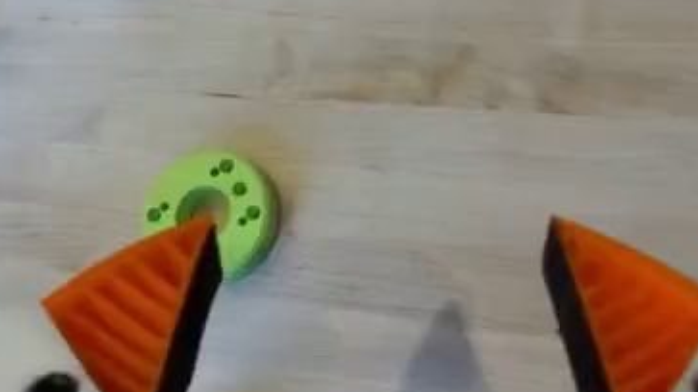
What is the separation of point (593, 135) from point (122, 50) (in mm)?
341

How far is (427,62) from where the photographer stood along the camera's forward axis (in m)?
0.46

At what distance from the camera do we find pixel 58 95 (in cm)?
53.1

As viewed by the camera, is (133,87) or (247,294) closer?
(247,294)

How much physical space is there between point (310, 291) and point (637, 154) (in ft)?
0.70

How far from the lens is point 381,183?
448 millimetres

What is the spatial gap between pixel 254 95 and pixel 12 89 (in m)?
0.20

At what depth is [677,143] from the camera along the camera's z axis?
0.41 meters

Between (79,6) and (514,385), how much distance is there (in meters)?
0.42

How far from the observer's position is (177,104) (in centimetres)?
50.3

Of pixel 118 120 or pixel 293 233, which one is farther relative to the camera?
pixel 118 120

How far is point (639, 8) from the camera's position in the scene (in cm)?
43.8

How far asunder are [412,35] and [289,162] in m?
0.12

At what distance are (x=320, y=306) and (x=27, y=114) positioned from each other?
27.5 centimetres

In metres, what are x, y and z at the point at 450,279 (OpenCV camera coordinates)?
(0.061, 0.050, 0.421)

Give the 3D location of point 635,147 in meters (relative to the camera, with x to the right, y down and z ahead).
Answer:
(0.171, -0.029, 0.415)

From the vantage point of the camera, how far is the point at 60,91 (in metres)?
0.53

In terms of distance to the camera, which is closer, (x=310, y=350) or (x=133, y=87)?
(x=310, y=350)

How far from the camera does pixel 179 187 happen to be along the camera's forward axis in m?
0.46

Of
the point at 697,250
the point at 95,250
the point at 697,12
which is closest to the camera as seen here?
the point at 697,250

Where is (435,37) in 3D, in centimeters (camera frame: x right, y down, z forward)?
(5.8, -10.6, 46.7)

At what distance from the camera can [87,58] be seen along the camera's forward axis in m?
0.53

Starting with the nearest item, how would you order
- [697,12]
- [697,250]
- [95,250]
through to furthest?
[697,250] → [697,12] → [95,250]
